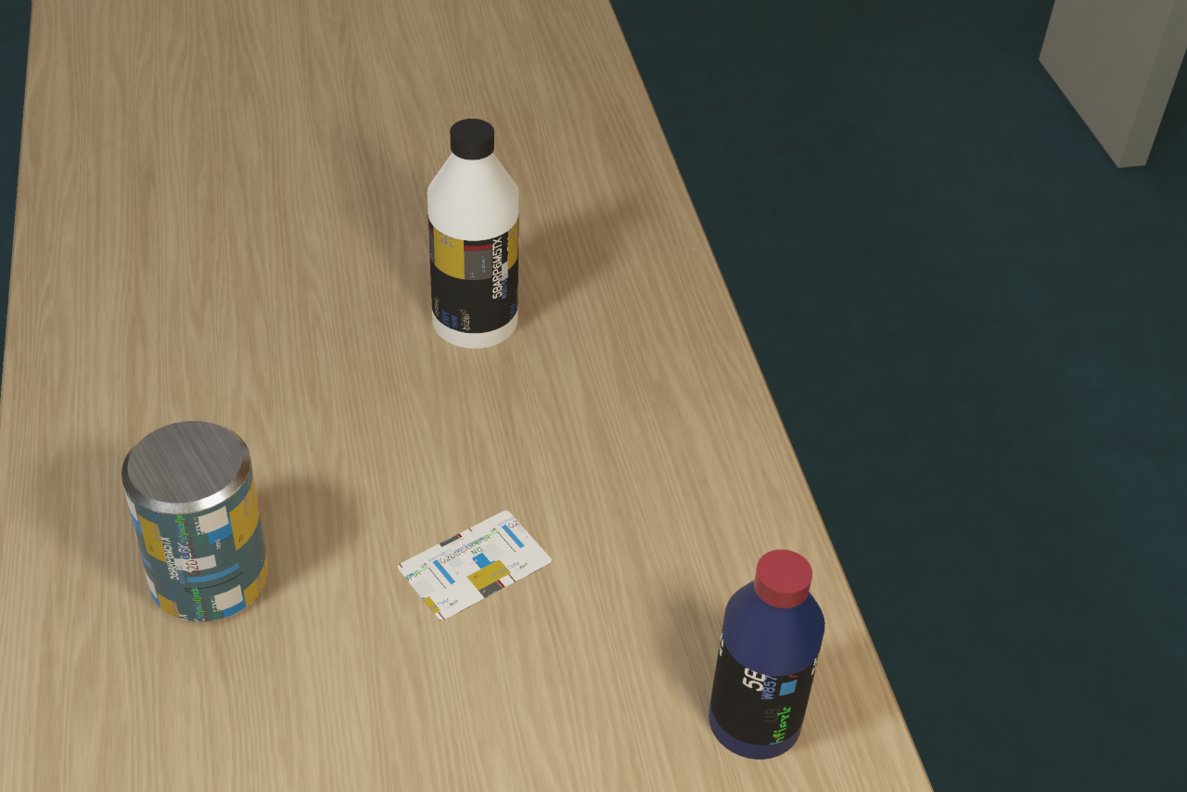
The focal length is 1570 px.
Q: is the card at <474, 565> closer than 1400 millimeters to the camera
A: yes
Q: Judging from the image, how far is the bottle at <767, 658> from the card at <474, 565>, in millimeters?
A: 238
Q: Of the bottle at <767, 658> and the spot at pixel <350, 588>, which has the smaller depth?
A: bottle at <767, 658>
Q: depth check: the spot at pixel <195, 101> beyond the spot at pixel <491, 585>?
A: yes
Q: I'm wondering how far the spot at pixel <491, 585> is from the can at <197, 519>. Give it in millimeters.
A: 197
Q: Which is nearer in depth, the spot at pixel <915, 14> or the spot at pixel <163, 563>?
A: spot at pixel <163, 563>
